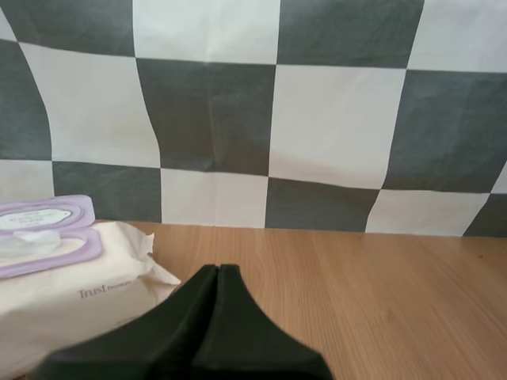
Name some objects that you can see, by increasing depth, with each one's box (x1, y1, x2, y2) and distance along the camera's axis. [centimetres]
1. white wet wipes pack: [0, 222, 180, 380], 23.2 cm
2. black and white checkered cloth: [0, 0, 507, 236], 38.6 cm

